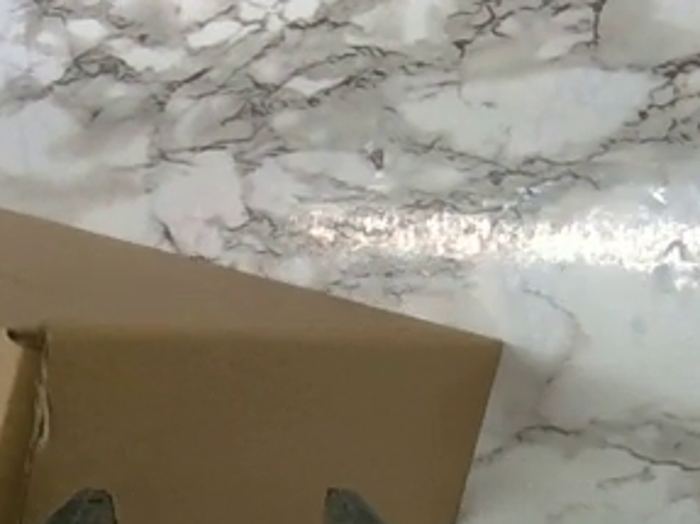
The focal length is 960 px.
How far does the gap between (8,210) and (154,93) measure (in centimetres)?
9.0

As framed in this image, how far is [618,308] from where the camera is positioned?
0.916 feet

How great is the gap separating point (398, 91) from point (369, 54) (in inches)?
0.68

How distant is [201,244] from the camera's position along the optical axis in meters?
0.36

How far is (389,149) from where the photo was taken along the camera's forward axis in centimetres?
32.1

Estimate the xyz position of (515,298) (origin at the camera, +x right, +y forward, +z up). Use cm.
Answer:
(4.9, 29.4, -1.2)

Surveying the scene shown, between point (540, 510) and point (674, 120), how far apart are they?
0.12 metres

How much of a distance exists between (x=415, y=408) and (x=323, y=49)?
14.1cm

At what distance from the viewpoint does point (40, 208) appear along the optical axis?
0.40m

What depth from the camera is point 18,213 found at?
0.40 metres

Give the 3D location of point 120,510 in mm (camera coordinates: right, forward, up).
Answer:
(-40, 159, -43)

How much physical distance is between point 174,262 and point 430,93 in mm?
99

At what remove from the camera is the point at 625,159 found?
28.3 cm

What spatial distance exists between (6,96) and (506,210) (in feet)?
0.78

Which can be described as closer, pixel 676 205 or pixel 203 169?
pixel 676 205

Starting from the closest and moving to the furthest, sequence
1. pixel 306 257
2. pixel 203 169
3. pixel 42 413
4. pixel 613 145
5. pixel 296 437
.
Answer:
pixel 42 413 < pixel 296 437 < pixel 613 145 < pixel 306 257 < pixel 203 169

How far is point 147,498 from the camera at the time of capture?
165 millimetres

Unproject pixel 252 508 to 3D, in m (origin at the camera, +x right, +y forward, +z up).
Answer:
(-0.020, 0.194, -0.051)

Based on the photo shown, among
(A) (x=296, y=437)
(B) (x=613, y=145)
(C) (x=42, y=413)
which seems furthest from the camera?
(B) (x=613, y=145)

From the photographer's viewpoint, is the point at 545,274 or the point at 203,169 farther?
the point at 203,169

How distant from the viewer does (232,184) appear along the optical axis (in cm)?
35.1

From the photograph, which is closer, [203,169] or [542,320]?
[542,320]

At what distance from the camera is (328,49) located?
1.101ft
